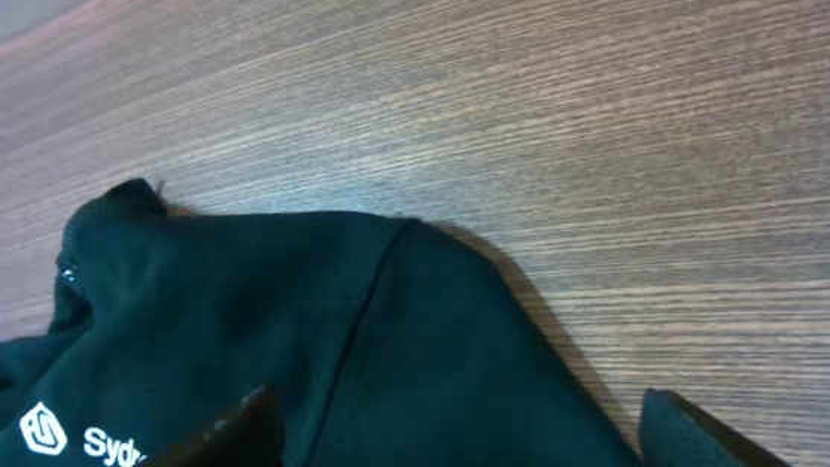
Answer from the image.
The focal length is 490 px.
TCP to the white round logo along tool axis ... 8.3 cm
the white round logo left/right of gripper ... Left
